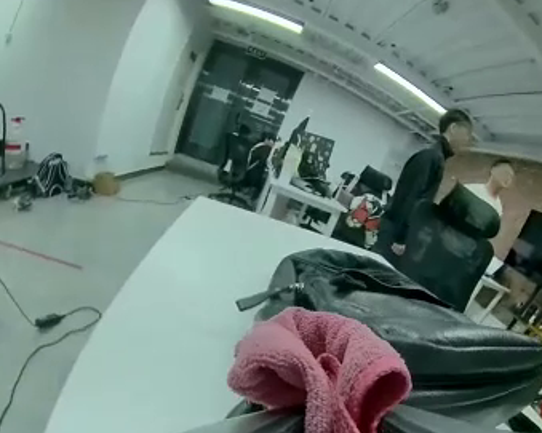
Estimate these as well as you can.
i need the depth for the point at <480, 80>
87.4 inches from the camera.
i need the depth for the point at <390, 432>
2.1 inches from the camera.
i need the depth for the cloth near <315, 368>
3.0 inches from the camera.
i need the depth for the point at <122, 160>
125.4 inches from the camera.
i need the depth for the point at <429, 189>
47.4 inches from the camera.
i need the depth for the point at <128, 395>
5.5 inches from the camera.
